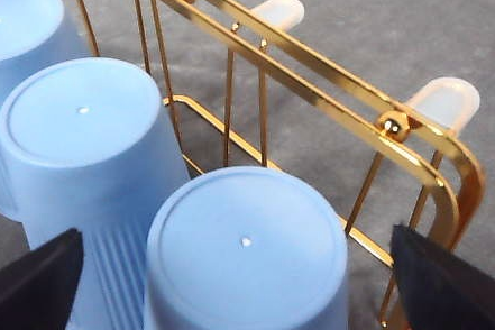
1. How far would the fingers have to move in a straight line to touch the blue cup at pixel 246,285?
17 millimetres
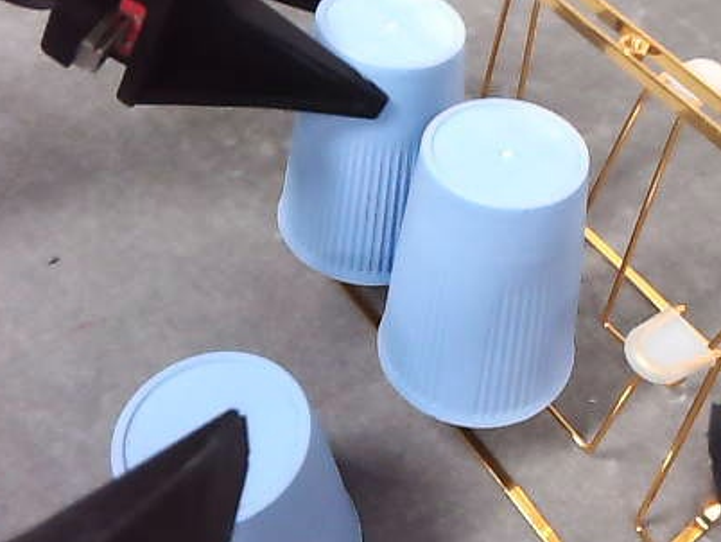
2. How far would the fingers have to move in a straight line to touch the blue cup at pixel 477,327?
160 millimetres
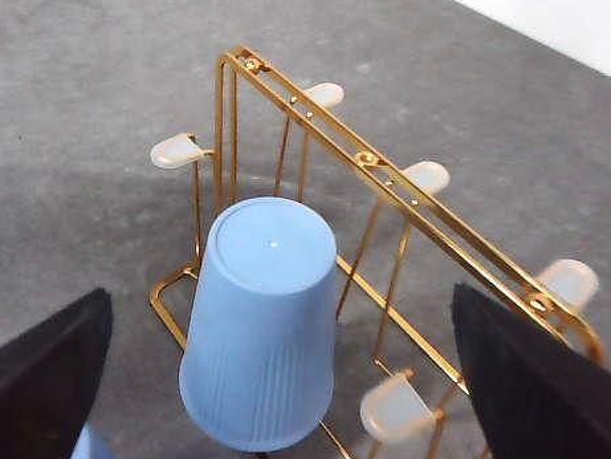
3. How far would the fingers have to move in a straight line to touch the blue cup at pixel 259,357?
148 millimetres
